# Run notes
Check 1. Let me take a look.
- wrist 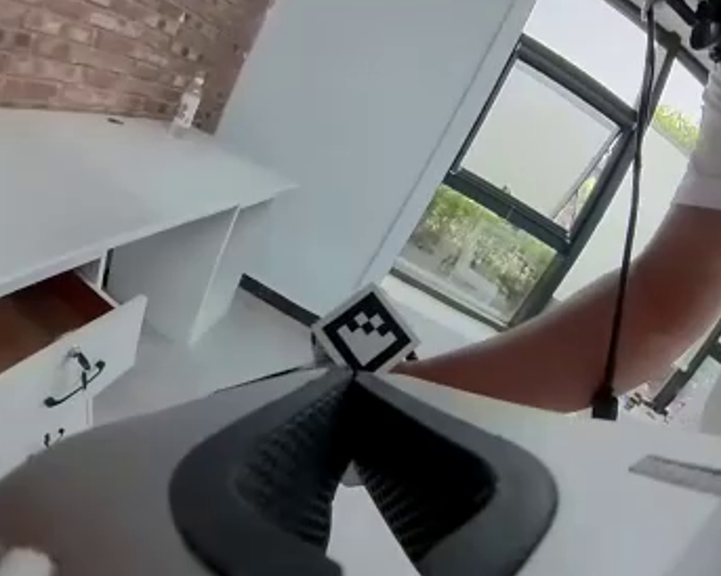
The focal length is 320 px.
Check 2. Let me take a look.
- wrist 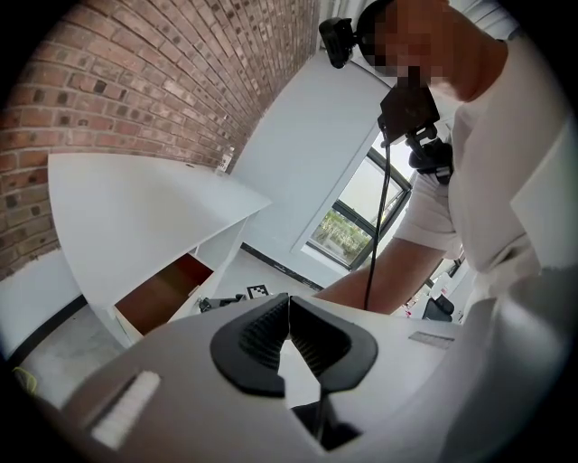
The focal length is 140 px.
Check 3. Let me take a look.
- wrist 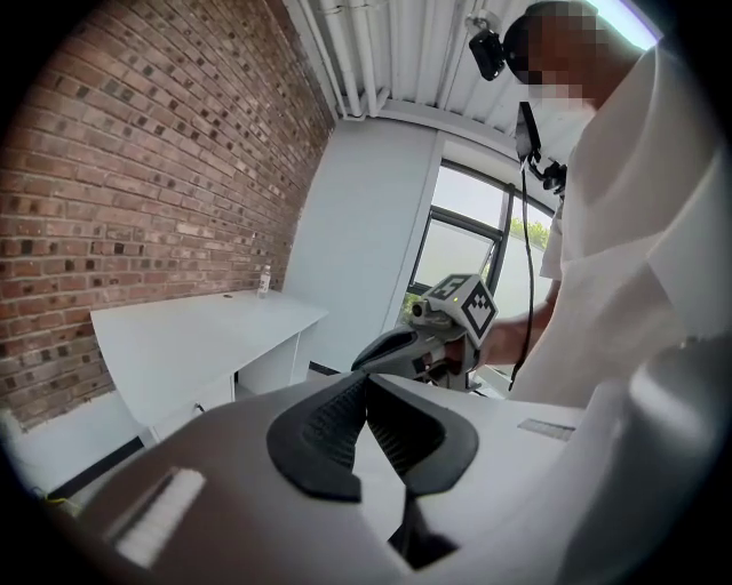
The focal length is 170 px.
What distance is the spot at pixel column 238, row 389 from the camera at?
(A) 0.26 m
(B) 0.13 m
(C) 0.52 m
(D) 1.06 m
D
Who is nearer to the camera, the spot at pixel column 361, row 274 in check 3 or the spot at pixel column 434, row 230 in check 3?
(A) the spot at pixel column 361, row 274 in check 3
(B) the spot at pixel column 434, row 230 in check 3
A
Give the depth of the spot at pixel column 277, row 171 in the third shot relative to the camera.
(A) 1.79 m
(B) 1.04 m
B
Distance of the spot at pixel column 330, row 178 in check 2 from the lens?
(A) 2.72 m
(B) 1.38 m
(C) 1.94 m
B
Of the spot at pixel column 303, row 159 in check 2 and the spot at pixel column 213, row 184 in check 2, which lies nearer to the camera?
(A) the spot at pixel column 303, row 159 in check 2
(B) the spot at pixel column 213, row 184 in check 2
B
